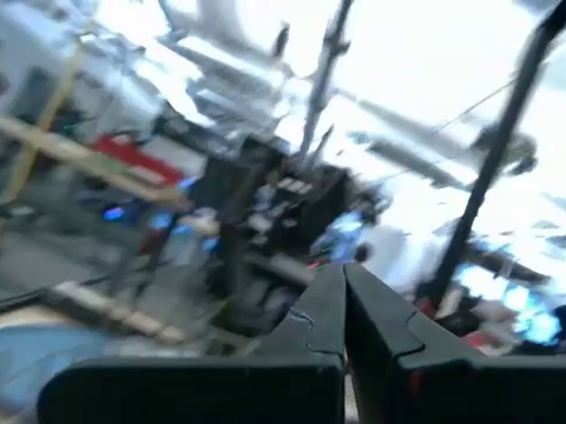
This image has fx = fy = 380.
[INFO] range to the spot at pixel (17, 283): 255 centimeters.
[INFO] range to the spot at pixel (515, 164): 323 centimeters.
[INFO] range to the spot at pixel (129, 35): 410 centimeters.
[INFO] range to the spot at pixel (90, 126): 407 centimeters.
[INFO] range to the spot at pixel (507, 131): 71 centimeters.
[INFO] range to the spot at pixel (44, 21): 376 centimeters.
